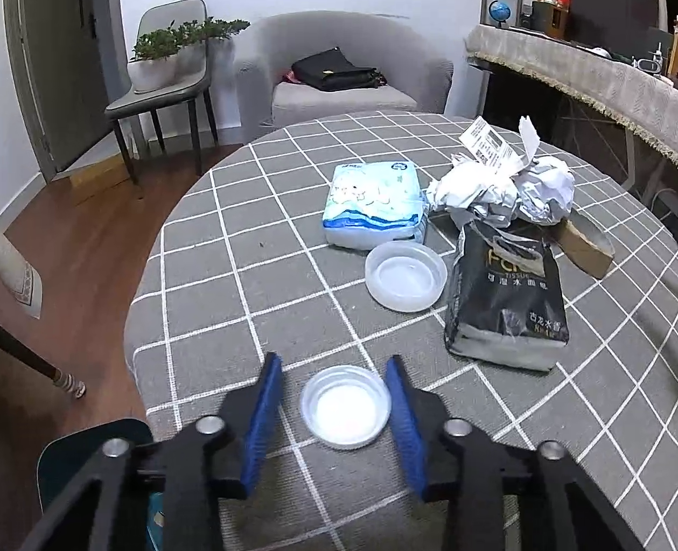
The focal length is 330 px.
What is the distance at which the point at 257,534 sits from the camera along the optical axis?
0.08 m

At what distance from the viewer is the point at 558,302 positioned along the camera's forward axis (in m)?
0.12

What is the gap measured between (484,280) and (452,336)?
29mm

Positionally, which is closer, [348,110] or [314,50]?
[348,110]

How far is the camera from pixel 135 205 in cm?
118.6

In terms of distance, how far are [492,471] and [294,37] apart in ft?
4.96

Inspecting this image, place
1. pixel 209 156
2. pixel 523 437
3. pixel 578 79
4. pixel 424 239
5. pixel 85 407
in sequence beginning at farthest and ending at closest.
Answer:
1. pixel 209 156
2. pixel 578 79
3. pixel 85 407
4. pixel 424 239
5. pixel 523 437

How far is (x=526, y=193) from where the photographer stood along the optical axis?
0.611ft

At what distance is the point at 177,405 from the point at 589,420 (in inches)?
7.02

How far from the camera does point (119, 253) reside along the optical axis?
97.2 cm

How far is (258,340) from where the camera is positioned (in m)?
0.14

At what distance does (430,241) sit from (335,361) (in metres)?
0.10

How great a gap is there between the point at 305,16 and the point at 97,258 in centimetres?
128.5

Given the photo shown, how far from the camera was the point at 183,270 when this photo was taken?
168 millimetres

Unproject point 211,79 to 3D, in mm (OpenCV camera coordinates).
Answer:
(-563, -876, 1209)

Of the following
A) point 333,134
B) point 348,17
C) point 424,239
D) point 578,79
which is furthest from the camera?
point 348,17

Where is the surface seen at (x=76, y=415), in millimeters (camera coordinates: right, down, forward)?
(-633, 337, 558)

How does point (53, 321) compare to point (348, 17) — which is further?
point (348, 17)

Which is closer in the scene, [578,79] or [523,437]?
[523,437]

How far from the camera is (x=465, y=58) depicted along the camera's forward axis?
1350 mm

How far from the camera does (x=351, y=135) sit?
308 millimetres

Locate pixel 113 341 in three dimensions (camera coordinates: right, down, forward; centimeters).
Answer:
(-60.1, 17.5, 72.1)

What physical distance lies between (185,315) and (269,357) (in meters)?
0.06
